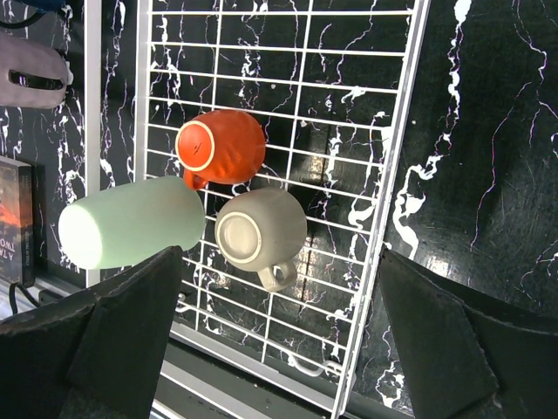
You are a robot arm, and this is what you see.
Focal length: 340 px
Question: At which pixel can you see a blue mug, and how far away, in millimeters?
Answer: Not in this picture

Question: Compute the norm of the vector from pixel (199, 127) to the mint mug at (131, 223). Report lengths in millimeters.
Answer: 93

